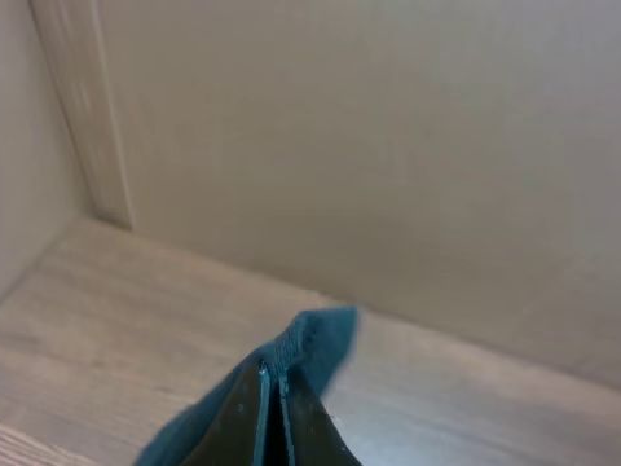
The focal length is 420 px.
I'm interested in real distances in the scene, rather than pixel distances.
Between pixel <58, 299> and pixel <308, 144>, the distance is 19.2 inches.
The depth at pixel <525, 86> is 18.3 inches.
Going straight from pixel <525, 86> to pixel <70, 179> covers 28.3 inches.
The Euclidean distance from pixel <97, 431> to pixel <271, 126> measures 18.7 inches.
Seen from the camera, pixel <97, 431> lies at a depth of 21.4 inches.
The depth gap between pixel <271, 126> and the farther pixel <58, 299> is 4.3 inches.
